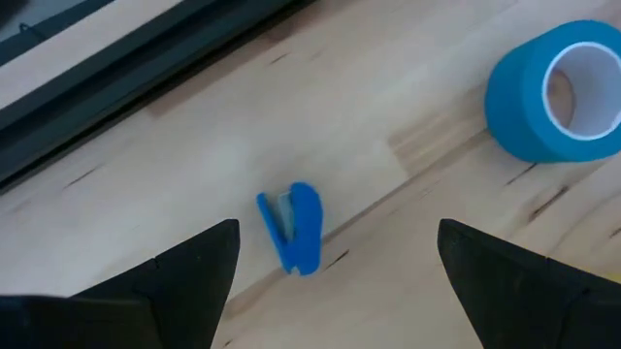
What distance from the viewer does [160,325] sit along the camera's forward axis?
0.061 m

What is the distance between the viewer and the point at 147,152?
139mm

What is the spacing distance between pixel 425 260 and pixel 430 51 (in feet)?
0.334

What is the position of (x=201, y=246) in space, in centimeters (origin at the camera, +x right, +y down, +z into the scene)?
(-2.9, 1.8, 8.0)

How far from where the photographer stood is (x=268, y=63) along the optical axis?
0.143 m

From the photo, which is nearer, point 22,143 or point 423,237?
point 22,143

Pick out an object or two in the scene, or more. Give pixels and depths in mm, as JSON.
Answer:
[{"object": "small blue stapler", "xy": [296, 228], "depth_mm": 131}, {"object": "white core", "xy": [562, 93], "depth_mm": 159}]

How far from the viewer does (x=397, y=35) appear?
0.149 m

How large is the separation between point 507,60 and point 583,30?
0.093 feet

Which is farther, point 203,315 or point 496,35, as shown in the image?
point 496,35

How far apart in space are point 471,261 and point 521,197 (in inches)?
3.75

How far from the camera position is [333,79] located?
0.482ft

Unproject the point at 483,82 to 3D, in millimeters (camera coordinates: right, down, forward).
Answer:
(85, -47, 155)

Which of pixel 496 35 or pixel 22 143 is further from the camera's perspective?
pixel 496 35

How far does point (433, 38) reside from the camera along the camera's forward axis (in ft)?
0.497

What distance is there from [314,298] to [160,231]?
7.8 cm

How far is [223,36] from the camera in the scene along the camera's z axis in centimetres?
12.8

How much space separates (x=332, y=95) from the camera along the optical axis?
0.483ft
